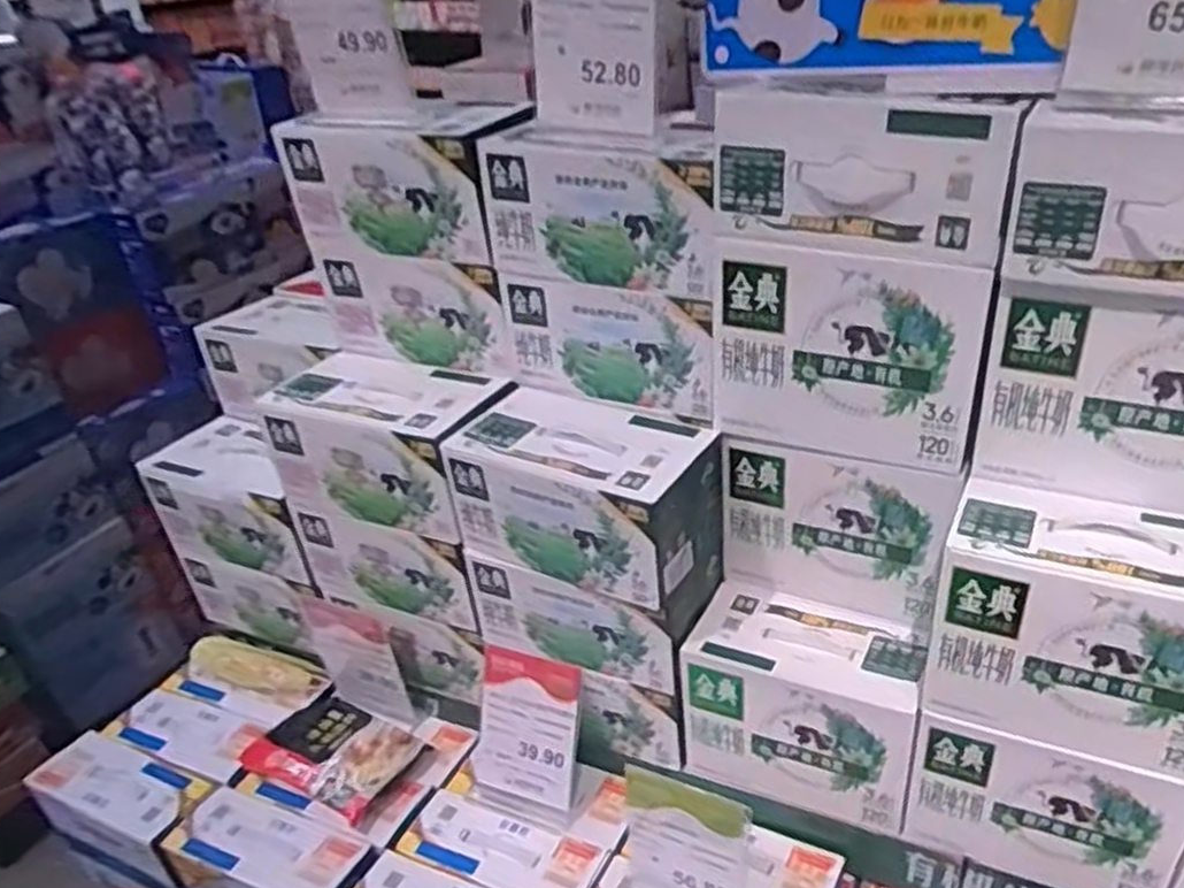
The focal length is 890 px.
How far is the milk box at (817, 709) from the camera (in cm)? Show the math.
Endpoints: (679, 667), (915, 733)
Physical size ≈ 32.2 cm
Size in pixels = √((915 - 679)² + (733 - 667)²) = 245 px
Distance = focal length × physical size / size in pixels = 890 × 32.2 / 245 = 117.0 cm
